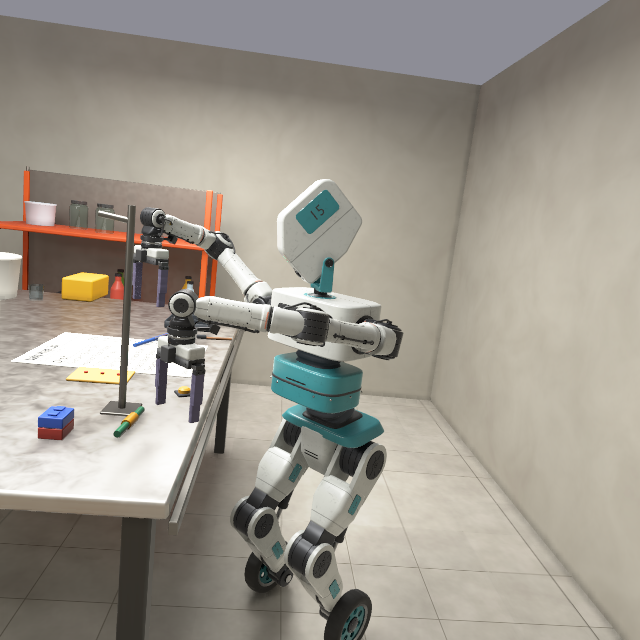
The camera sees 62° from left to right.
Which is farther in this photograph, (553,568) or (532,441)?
(532,441)

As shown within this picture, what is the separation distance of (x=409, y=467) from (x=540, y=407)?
0.896 metres

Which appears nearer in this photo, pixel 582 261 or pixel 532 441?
pixel 582 261

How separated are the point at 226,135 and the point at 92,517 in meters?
2.879

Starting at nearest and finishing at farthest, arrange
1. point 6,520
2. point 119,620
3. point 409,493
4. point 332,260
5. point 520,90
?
point 119,620
point 332,260
point 6,520
point 409,493
point 520,90

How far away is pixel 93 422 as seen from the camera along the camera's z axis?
1340 mm

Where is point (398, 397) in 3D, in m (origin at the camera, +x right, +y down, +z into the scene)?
(0.681, 0.672, 4.573)

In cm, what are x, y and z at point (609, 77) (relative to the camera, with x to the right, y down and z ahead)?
(134.2, -112.4, 244.5)

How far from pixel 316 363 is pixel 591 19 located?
2.373 m

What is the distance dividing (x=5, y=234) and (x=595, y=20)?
4.158 metres

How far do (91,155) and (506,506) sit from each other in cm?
375.8

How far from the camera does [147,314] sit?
2691mm

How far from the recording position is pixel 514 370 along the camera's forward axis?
3090 millimetres

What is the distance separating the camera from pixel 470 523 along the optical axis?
2.689 meters

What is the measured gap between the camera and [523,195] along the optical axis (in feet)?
10.503

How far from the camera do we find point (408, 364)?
4522 millimetres

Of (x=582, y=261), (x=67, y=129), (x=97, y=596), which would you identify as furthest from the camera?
(x=67, y=129)

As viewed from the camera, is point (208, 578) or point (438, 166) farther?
point (438, 166)

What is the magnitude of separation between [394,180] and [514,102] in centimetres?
106.2

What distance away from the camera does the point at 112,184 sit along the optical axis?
3608 mm

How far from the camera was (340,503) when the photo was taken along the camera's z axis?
5.326 feet

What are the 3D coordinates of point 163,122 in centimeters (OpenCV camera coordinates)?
(-119.1, -150.2, 401.3)

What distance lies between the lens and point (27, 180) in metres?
3.549
